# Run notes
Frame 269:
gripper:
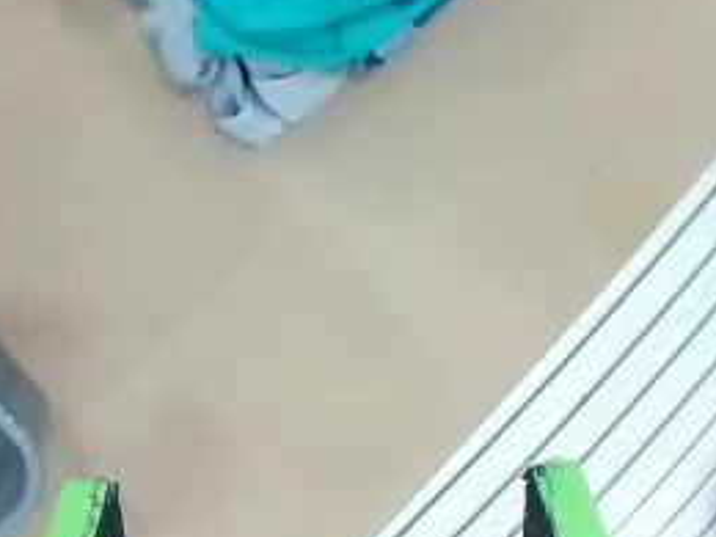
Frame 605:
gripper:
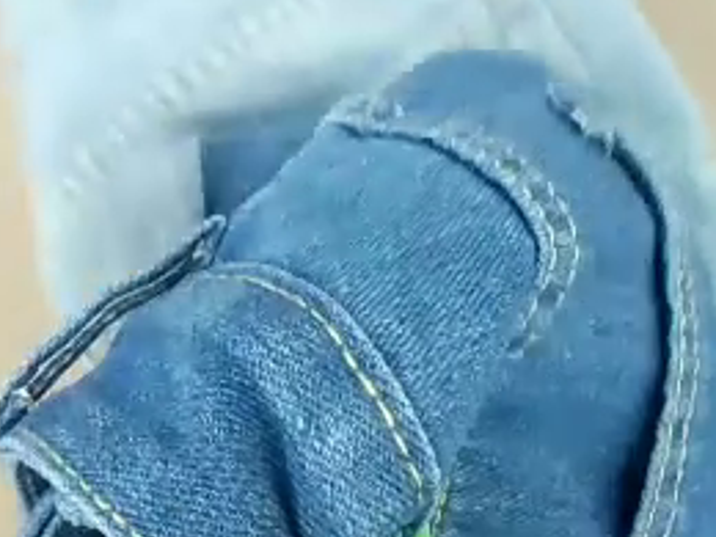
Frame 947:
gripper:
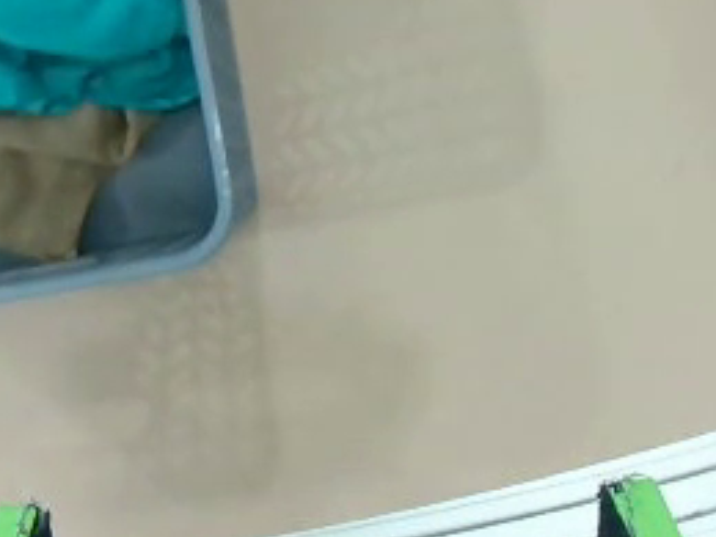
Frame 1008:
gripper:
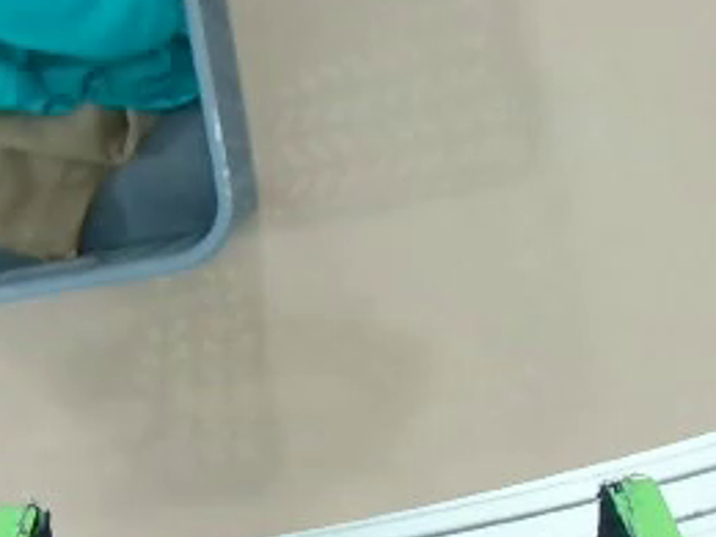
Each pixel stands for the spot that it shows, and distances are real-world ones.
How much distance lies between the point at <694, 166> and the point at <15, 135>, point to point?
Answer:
32.2 cm
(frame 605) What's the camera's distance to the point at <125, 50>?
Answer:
26.4 cm
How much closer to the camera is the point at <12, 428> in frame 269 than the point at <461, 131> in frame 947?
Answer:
13.7 cm
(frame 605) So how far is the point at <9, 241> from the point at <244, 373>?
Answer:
21.9 cm
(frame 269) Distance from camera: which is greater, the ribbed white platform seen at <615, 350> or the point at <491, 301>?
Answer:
The ribbed white platform seen at <615, 350>
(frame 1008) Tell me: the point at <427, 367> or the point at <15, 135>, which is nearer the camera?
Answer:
The point at <15, 135>
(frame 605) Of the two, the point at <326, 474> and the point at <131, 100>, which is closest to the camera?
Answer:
The point at <326, 474>
